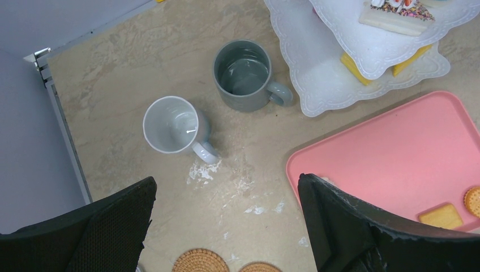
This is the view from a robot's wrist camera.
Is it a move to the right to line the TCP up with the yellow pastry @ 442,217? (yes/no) Yes
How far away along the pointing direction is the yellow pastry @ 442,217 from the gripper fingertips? 8.2 cm
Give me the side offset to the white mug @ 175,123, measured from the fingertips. Left: 11.6 cm
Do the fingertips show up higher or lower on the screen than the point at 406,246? Higher
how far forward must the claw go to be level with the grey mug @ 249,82 28.6 cm
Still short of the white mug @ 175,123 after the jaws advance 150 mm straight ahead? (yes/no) Yes
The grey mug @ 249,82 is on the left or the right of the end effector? Right
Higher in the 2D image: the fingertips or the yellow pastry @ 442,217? The fingertips
